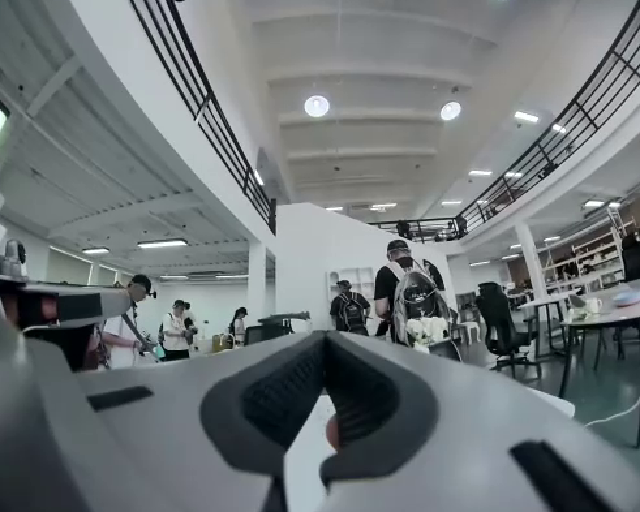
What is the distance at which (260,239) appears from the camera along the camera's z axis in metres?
3.61

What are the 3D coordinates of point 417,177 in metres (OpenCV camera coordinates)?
(4.398, -3.455, 7.828)

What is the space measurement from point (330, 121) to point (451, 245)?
5866 millimetres

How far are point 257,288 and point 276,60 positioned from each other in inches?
204.49

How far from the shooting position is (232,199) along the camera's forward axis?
2519mm

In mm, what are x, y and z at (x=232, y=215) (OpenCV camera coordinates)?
(-1216, -544, 2573)

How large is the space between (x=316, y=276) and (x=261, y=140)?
11.756 feet

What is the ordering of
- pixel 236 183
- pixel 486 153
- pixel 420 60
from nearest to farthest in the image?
1. pixel 236 183
2. pixel 420 60
3. pixel 486 153

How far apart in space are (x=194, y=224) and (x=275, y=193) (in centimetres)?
452.3

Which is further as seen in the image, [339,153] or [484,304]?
[339,153]

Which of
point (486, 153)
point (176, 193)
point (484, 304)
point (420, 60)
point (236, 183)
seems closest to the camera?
point (484, 304)

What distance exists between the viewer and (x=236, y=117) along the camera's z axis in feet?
10.38

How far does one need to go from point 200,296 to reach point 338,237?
5.42 meters

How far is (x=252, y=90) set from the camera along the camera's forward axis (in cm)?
309.8

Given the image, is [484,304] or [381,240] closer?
[484,304]

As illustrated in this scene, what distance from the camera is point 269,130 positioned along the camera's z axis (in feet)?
14.49

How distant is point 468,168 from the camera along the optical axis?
555.8cm

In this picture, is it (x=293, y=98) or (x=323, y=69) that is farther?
(x=293, y=98)

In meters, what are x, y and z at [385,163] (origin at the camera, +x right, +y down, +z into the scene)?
(2.586, -3.640, 7.037)

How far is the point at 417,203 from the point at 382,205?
1847 millimetres

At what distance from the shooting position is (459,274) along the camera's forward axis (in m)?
6.66

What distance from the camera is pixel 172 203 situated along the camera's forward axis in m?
2.30

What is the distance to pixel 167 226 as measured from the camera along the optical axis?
120.68 inches
